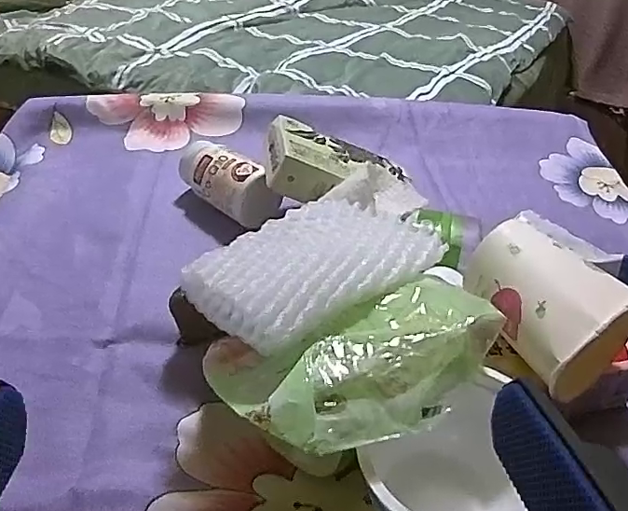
Prompt: Give the depth of the green bed at (257, 27) relative to the camera.
A. 257.9 cm
B. 147.1 cm
Response: B.

Prompt: Distance, the green bed at (257, 27) to the purple flowered tablecloth at (71, 288)?
A. 127.6 cm
B. 187.4 cm
C. 275.2 cm
D. 86.9 cm
Response: A.

Prompt: Tell me how far into the scene the purple flowered tablecloth at (71, 288) sits, measured from the camera.
A. 36.8 cm
B. 22.4 cm
Response: A.

Prompt: Calculate the distance from the white bowl at (443, 493) to the spot at (468, 31).
A. 158.7 cm
B. 320.6 cm
Response: A.

Prompt: Depth to the small bottle at (225, 186), please.
A. 42.3 cm
B. 61.5 cm
Response: A.

